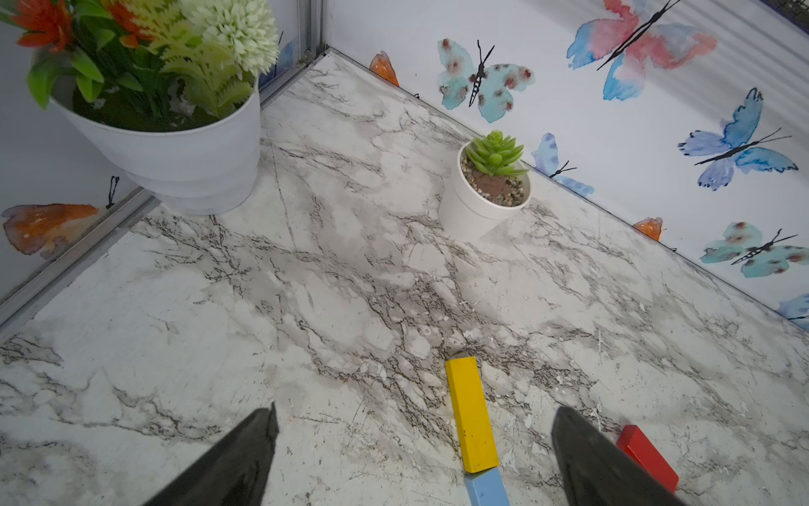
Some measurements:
[request] Tell me the sideways offset of the yellow bar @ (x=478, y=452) relative to the end effector.
a: left: 6.4cm b: right: 6.4cm
[reply] b
[request] For a student exercise: find the displacement, in the gripper frame, from the fingertips to the red block.
a: left: 24.2cm, up: 21.4cm, forward: 12.5cm b: left: 24.2cm, down: 21.4cm, forward: 12.5cm c: right: 24.2cm, up: 21.4cm, forward: 12.5cm d: right: 24.2cm, down: 21.4cm, forward: 12.5cm
[reply] d
[request] Is the target, the small succulent pot @ (x=470, y=215), left or right of where the fingers are?
a: left b: right
[reply] b
[request] How far is the small succulent pot @ (x=470, y=215) in front of your fingers, counting only the direction they point?
a: 24.1cm b: 52.4cm
[reply] a
[request] How deep is the yellow bar relative to the fingertips, in the gripper's pointing direction?
a: 9.2cm b: 4.4cm
[reply] a
